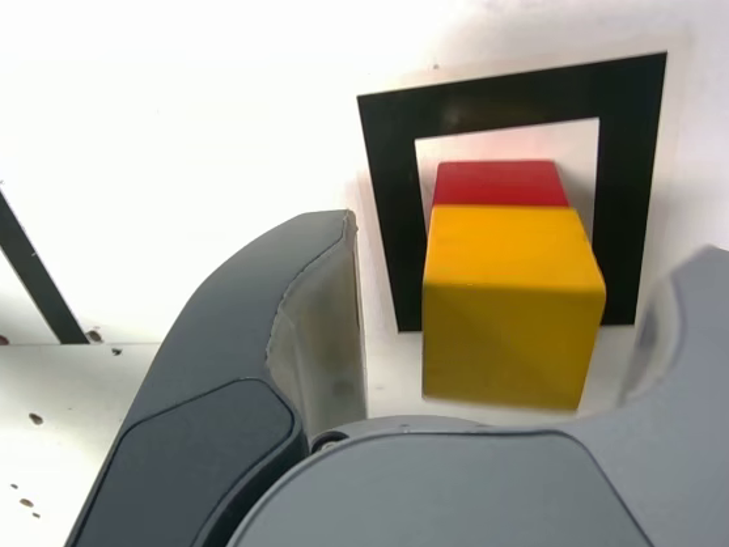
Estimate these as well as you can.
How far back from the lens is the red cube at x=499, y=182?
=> 6.5 inches
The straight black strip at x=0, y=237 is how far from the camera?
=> 9.5 inches
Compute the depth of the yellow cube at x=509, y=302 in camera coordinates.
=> 4.7 inches
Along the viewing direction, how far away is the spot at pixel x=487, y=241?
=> 5.3 inches
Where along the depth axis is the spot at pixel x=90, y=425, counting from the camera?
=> 12.4 inches
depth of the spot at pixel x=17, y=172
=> 8.6 inches
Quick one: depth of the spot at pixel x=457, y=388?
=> 5.1 inches
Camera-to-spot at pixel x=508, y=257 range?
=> 5.0 inches
